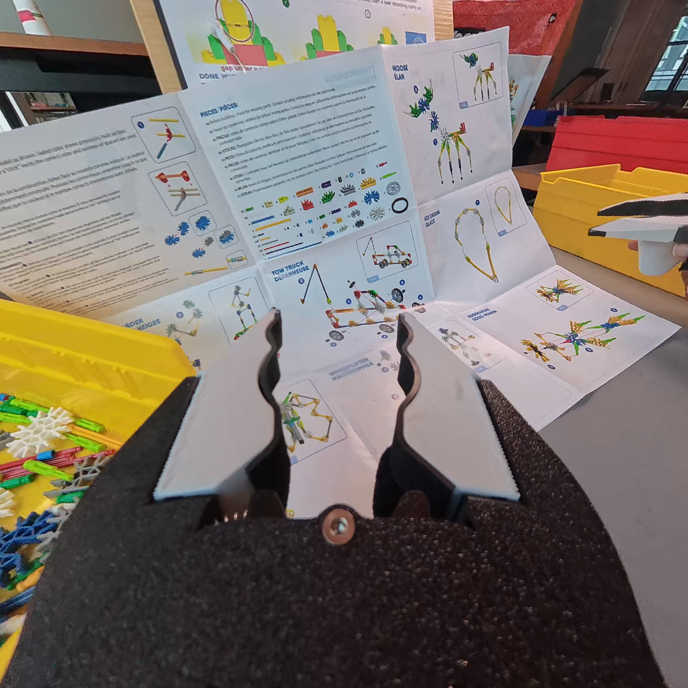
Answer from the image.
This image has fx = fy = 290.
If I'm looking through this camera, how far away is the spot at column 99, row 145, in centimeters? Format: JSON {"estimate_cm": 20.6}
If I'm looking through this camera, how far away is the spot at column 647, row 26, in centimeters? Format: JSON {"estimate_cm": 369.8}
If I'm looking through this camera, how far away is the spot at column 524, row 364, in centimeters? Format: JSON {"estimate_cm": 28.0}
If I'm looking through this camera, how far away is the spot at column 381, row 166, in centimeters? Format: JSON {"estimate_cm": 29.9}
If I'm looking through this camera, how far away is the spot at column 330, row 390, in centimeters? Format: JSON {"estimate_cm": 25.6}
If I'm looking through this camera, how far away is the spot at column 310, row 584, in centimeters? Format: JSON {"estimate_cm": 4.5}
